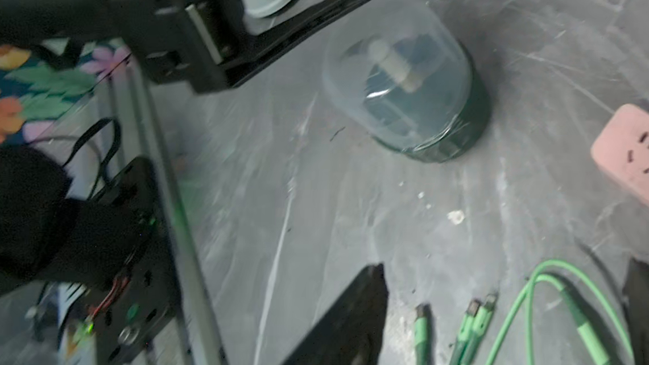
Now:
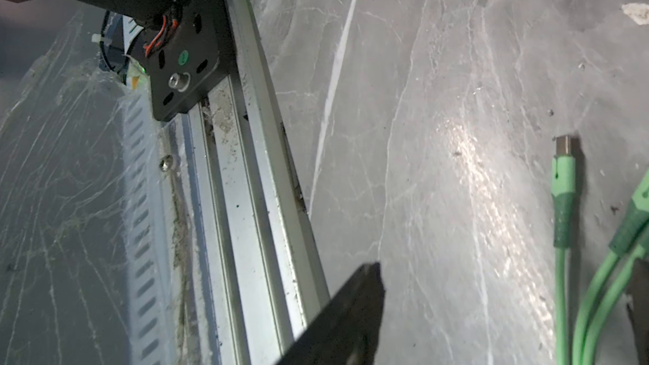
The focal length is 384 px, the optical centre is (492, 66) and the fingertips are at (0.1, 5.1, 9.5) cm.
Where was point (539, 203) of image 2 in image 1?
[407, 356]
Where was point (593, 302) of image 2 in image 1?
out of view
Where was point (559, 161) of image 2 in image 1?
[417, 322]
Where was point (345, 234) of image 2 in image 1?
out of view
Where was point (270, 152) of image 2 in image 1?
out of view
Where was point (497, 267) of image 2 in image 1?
out of view
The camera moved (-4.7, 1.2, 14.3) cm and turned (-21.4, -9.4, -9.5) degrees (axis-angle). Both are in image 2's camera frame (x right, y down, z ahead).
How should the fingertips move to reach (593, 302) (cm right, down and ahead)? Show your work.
Same point in image 1: out of view, so can't triangulate
Estimated depth: about 13.7 cm
Right of the camera: about 3.6 cm
Down from the camera: about 7.9 cm
Offset = (right, down, depth) - fingertips = (3.6, 7.9, 13.7) - (0.1, 5.1, 9.5) = (3.5, 2.8, 4.2) cm
Between the fingers? no
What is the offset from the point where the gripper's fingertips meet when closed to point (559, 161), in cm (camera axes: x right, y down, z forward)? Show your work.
Same point in image 1: (417, 322)
Lens distortion: small
Without the rotation = (417, 322) rotated by (21.4, 9.4, 9.5) degrees = (464, 139)
Disparity in x = 464 - 559 = -95 px
Pixels from centre = 464 - 492 = -28 px
Depth = (focal length * move right - pixels from centre * move ahead) / disparity = (384 * (-4.7) - (-28) * 14.3) / (-95) = (-1804.8 - (-400.4)) / (-95) = -1404.4 / (-95) = 14.8 cm
Right of the camera: about 2.5 cm
Down from the camera: about 3.4 cm
Offset = (right, down, depth) - fingertips = (2.5, 3.4, 14.8) - (0.1, 5.1, 9.5) = (2.4, -1.7, 5.3) cm
Between the fingers? no
